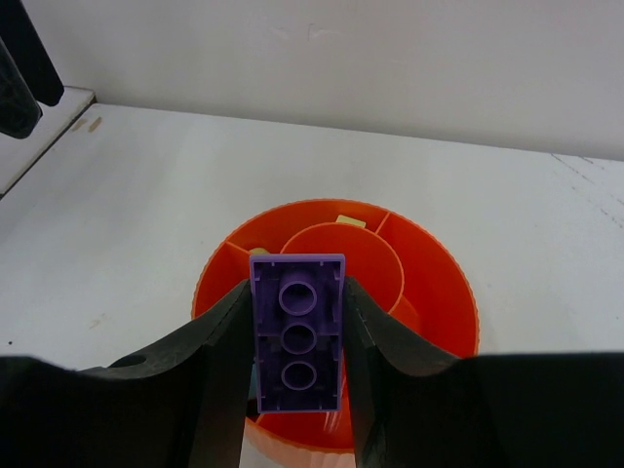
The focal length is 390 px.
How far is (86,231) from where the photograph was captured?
349 millimetres

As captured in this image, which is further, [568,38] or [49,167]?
[49,167]

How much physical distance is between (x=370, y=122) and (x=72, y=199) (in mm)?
336

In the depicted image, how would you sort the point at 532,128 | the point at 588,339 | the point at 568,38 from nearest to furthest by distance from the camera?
the point at 588,339, the point at 568,38, the point at 532,128

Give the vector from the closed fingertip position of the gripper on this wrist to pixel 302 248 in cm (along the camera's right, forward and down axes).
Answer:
(-0.1, 5.7, -1.3)

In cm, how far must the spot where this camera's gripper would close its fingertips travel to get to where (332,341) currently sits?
2.5

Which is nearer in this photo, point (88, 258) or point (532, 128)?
point (88, 258)

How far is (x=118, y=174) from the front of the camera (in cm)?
40.1

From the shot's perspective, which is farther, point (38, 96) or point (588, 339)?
point (588, 339)

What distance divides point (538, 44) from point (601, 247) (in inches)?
8.11

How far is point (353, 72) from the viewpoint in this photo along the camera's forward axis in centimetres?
42.6

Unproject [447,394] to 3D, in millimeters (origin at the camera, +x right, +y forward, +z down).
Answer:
(14, 40, 16)

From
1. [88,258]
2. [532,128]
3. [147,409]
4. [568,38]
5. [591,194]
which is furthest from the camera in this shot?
[532,128]

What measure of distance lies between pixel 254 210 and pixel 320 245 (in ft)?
0.573

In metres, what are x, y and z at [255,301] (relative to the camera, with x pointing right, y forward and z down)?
(-0.020, 0.130, 0.022)

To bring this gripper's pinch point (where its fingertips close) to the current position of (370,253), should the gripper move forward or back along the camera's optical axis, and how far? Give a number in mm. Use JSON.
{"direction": "forward", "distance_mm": 57}

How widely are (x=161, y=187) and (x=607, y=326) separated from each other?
415 mm

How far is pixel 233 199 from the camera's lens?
1.250 feet

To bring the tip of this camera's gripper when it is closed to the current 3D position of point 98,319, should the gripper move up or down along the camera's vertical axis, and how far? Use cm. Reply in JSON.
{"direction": "down", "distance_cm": 4.4}

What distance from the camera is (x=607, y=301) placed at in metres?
0.316

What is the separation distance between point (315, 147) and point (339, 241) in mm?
250

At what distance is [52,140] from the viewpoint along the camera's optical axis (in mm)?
433

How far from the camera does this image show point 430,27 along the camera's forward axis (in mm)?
379

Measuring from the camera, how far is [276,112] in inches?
18.89

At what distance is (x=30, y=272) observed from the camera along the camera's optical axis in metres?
0.319

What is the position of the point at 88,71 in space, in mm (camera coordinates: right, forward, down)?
(-283, 477, -207)

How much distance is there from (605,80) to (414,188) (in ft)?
0.739
